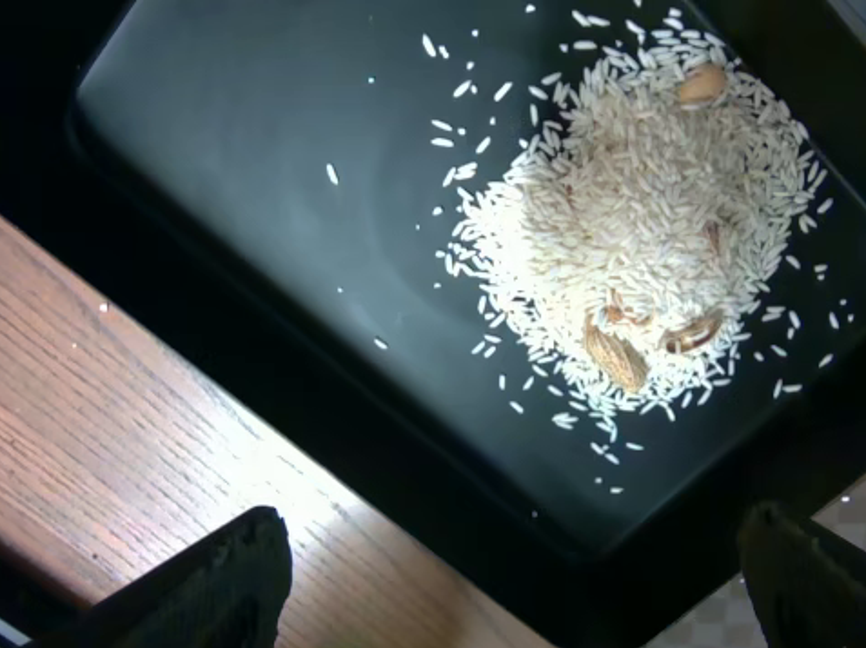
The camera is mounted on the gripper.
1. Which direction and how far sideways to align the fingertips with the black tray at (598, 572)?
1.4in to the right
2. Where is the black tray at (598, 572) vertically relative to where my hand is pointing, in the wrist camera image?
4.6in down
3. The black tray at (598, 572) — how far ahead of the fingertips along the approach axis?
~3.8in
